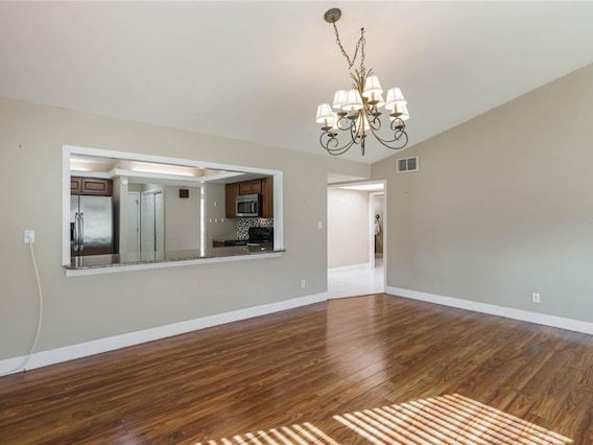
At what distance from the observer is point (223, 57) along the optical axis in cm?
282

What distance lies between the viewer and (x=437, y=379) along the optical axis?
2774 mm

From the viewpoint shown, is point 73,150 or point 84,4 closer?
point 84,4

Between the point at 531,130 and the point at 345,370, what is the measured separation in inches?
154

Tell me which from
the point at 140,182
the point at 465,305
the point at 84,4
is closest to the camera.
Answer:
the point at 84,4

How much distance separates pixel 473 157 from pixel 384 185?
1.52 m

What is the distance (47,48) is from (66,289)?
2.09 metres

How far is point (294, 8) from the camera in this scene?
2.43 meters

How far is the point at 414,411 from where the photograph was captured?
2.32 metres

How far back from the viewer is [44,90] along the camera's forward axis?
2.75 meters

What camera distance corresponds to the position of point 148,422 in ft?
6.95

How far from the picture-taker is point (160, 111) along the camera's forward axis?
3.37 m

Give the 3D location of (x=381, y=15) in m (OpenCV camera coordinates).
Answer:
(0.68, -1.68, 2.65)

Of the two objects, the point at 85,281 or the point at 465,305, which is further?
the point at 465,305

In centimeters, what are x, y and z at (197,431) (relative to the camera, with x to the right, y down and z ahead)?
(-63, 134, 204)

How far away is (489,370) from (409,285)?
274 cm

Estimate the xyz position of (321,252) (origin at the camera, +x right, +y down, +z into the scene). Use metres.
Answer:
(0.40, 0.50, 5.40)

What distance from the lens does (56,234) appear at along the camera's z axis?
2.97 meters

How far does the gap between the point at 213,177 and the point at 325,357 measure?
4.62 metres

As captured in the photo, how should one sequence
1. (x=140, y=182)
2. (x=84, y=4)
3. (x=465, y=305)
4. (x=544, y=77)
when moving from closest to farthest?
(x=84, y=4) → (x=544, y=77) → (x=465, y=305) → (x=140, y=182)

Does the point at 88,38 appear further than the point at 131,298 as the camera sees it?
No

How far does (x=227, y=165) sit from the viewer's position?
417 centimetres

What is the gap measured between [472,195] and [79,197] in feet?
21.9
